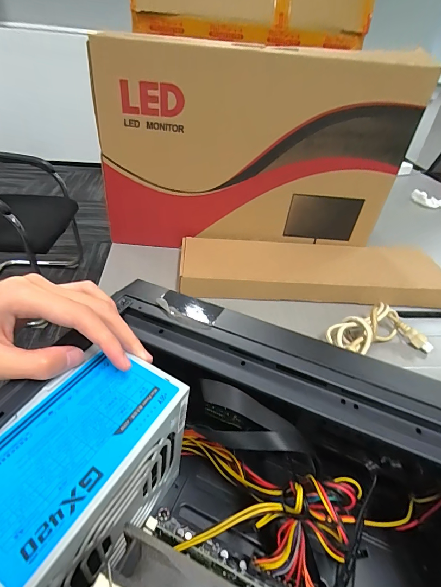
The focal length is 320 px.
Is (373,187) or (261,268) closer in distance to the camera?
(373,187)

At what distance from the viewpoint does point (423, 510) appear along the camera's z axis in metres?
0.267

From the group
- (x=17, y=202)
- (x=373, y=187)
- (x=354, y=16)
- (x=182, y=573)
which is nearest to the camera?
(x=182, y=573)

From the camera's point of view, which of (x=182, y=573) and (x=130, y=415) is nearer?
(x=182, y=573)

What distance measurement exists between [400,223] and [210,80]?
3.012ft

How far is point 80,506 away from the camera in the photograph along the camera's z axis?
165 mm

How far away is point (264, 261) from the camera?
720 mm

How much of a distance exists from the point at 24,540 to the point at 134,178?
1.917ft

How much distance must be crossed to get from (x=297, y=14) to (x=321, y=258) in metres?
0.649

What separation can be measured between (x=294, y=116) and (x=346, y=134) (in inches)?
3.89

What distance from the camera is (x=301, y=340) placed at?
0.274m

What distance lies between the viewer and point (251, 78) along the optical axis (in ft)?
1.727

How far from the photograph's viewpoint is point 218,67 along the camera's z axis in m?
0.512

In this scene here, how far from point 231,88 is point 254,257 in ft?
1.053

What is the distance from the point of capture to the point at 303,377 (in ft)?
0.818

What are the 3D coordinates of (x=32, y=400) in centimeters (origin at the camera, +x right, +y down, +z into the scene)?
(-12.3, 7.0, 20.4)

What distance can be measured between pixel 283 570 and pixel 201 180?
26.66 inches

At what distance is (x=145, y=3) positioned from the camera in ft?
3.176

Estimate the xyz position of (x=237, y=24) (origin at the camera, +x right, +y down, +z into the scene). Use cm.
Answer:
(4.2, -68.8, 82.9)

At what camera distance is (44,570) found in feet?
0.472

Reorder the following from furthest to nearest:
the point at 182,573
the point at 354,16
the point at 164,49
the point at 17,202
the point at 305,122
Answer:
the point at 17,202, the point at 354,16, the point at 305,122, the point at 164,49, the point at 182,573

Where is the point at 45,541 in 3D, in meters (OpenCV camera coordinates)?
(-0.085, 0.121, 0.152)

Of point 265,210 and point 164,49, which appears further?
point 265,210
